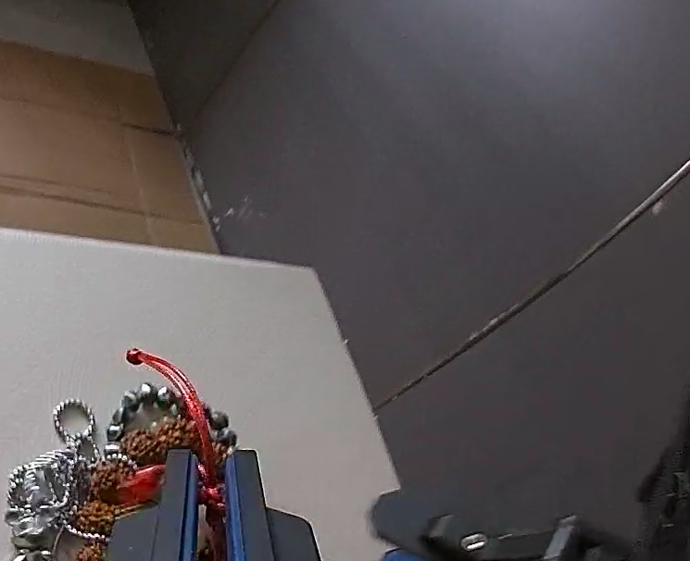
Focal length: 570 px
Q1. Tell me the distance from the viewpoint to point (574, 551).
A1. 12.3 cm, roughly.

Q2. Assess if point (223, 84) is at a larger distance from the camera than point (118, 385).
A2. yes

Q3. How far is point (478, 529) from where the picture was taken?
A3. 15.6 cm, roughly.

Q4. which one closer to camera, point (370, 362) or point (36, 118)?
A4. Point (370, 362) is closer.

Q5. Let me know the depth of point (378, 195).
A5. It's about 79.7 cm away.

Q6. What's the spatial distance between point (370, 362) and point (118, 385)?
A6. Looks like 56.2 cm.

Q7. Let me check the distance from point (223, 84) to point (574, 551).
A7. Roughly 109.0 cm in a straight line.

